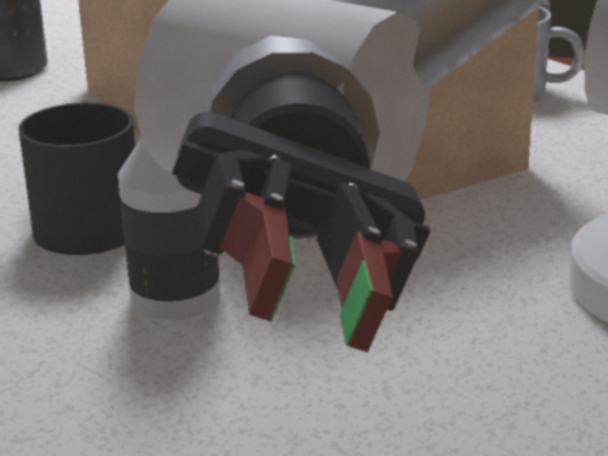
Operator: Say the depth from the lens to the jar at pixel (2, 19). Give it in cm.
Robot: It's about 126.3 cm away.
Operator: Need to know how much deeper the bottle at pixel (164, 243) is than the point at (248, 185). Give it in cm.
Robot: It's 35.8 cm deeper.
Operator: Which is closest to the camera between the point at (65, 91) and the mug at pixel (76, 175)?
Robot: That's the mug at pixel (76, 175).
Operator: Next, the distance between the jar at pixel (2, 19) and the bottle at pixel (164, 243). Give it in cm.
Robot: About 49.6 cm apart.
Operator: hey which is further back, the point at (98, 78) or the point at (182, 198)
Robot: The more distant is the point at (98, 78).
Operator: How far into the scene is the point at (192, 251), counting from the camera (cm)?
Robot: About 87.4 cm from the camera.
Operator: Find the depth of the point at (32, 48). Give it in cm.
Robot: That's 129.2 cm.
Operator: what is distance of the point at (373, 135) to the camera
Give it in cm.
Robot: Approximately 60.7 cm.
